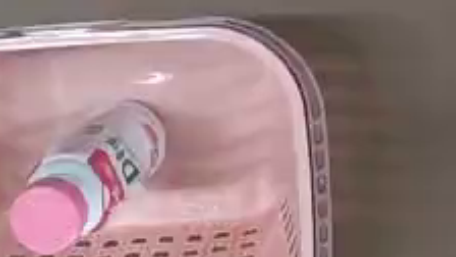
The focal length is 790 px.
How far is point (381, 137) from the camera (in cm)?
63.5
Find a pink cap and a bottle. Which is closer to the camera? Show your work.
Pink cap: at (47, 217), depth ~ 43.2 cm
Bottle: at (104, 160), depth ~ 48.5 cm
Depths: 43.2 < 48.5
Closer to the camera: pink cap
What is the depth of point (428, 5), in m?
0.620
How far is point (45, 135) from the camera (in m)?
0.630
